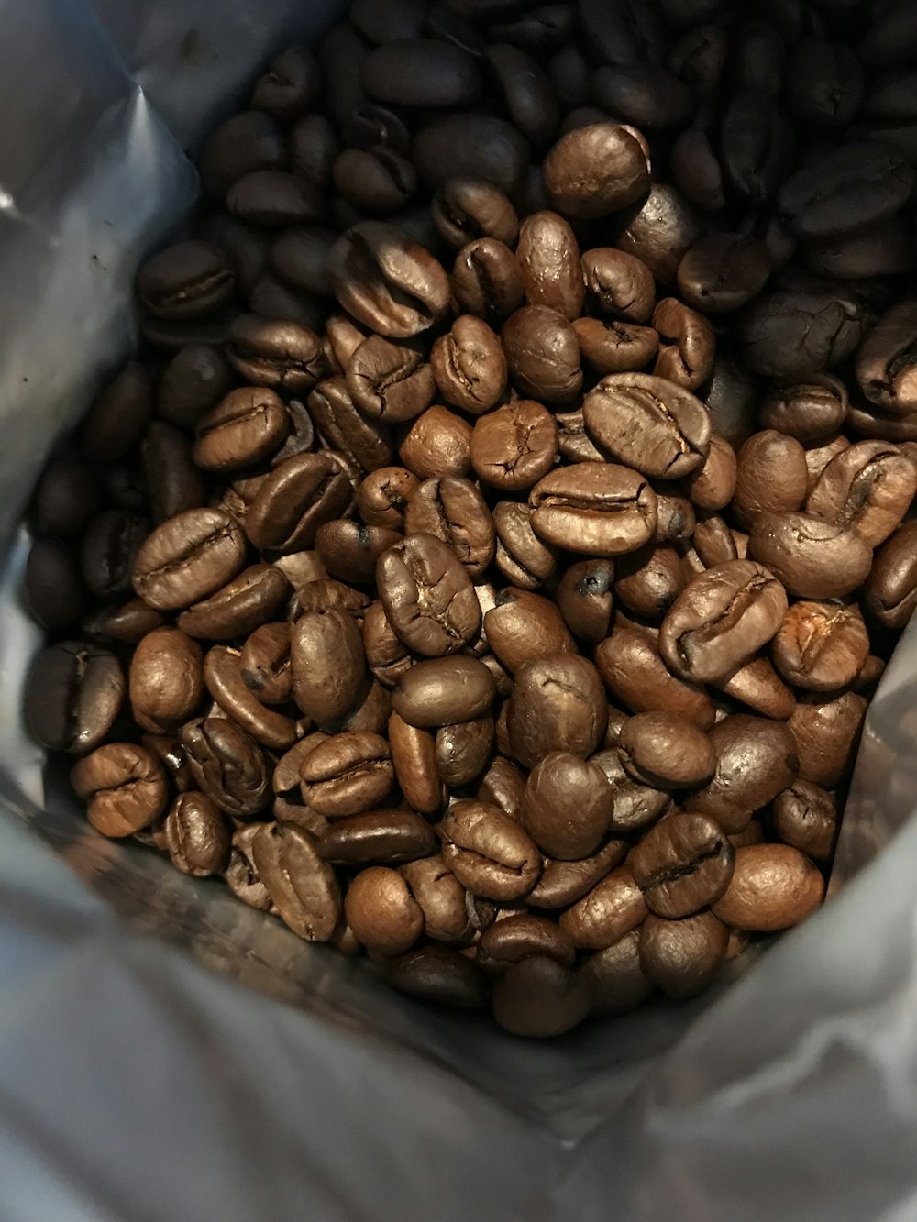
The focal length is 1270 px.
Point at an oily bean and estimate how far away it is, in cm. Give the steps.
Position in the image: (722, 621)
Edges: (669, 667), (772, 576)
Size in the image = √((772 − 669)² + (667 − 576)²) = 137 px
Physical size ≈ 1.1 cm
Distance = focal length × physical size / size in the image = 1270 × 1.1 / 137 = 10.2 cm
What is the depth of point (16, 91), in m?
0.103
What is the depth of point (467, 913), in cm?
10.8
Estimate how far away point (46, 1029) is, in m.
0.082
